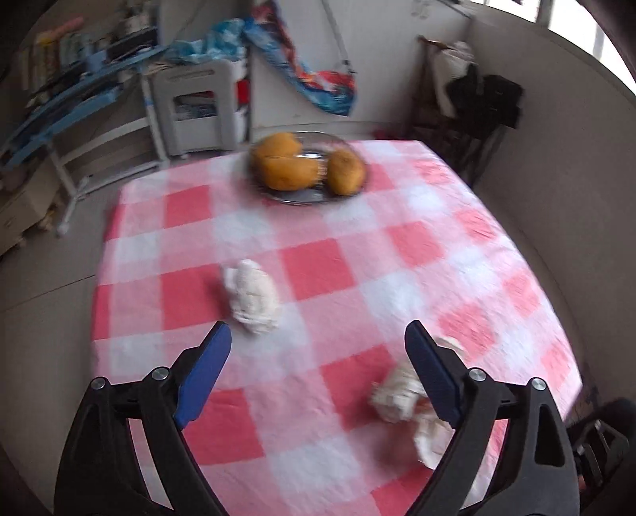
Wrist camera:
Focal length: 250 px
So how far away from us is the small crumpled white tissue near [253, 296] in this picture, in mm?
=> Around 180 millimeters.
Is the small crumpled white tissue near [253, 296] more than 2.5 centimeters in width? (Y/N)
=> Y.
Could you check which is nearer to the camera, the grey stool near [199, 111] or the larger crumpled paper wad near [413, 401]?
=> The larger crumpled paper wad.
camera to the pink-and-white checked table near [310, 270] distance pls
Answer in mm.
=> Around 218 millimeters.
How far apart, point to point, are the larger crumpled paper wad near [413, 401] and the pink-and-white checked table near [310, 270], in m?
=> Around 0.139 meters.
